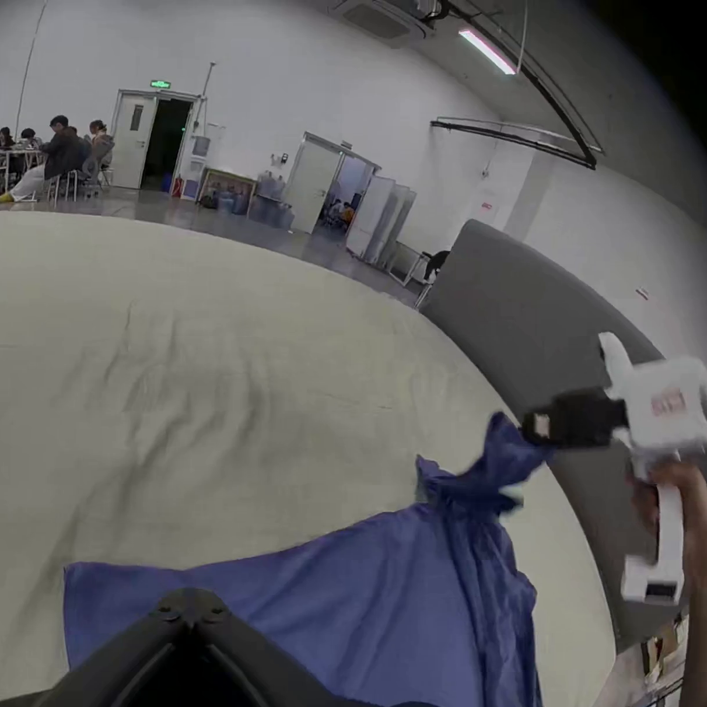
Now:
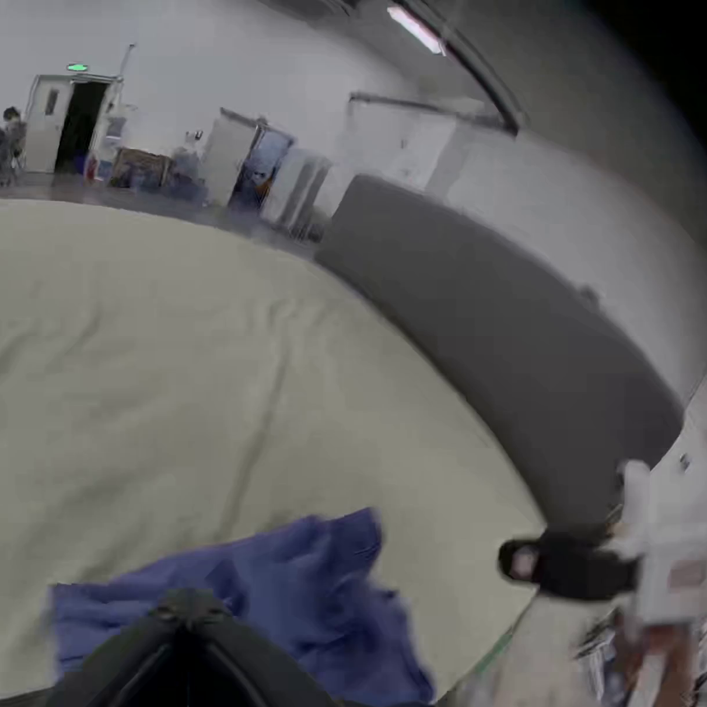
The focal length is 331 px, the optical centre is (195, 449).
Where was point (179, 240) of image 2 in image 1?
[310, 289]
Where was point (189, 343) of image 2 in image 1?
[376, 447]
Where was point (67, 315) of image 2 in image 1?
[250, 430]
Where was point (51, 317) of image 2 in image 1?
[234, 436]
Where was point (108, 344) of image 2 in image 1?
[306, 470]
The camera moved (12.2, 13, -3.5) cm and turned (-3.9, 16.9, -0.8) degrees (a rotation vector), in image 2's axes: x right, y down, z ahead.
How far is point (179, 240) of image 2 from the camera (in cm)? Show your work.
Same point in image 1: (310, 289)
Lens distortion: too large to triangulate
Depth ≈ 84.6 cm
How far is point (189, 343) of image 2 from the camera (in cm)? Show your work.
Same point in image 1: (376, 447)
Lens distortion: too large to triangulate
Depth ≈ 48.1 cm
